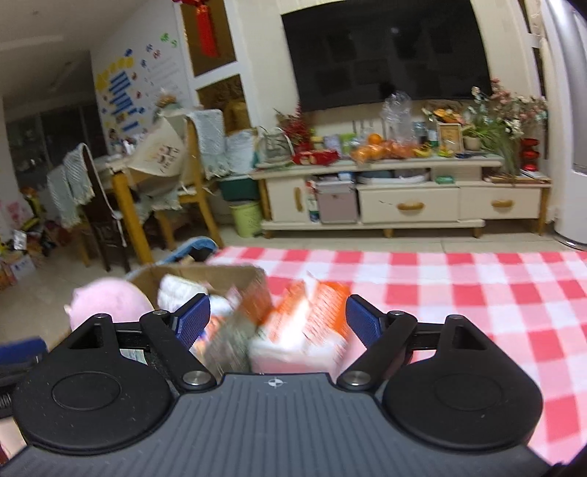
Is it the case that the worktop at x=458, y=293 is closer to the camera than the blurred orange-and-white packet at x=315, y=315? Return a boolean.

False

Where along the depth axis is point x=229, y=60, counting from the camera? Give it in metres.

1.520 metres.

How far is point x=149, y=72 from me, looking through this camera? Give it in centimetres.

180.2 centimetres.

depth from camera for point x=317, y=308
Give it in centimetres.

26.4 centimetres.

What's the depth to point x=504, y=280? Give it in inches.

11.7 inches.

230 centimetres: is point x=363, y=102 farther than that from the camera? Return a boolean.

False

